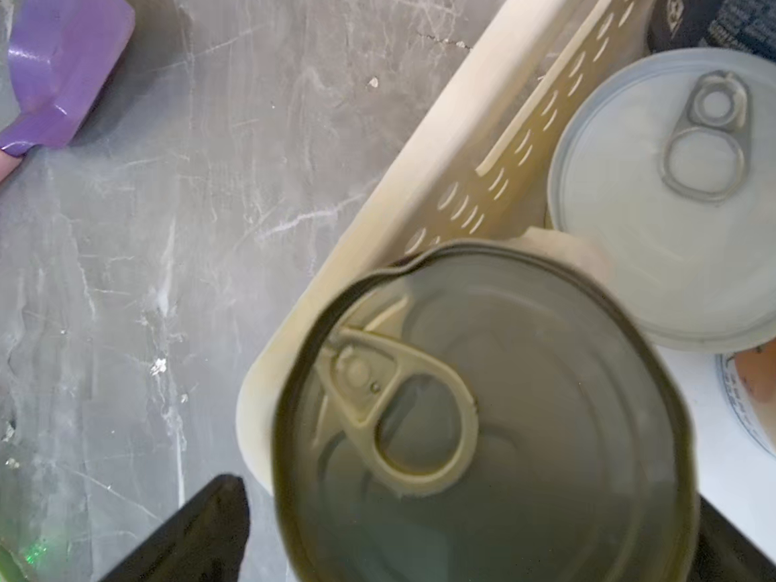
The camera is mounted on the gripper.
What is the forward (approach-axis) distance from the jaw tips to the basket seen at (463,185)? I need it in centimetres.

6.3 cm or so.

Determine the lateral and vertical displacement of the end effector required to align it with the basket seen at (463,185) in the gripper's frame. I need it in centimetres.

Move the gripper 0.6 cm right and 4.3 cm up.

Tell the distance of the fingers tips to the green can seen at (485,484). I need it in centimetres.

2.3 cm away.

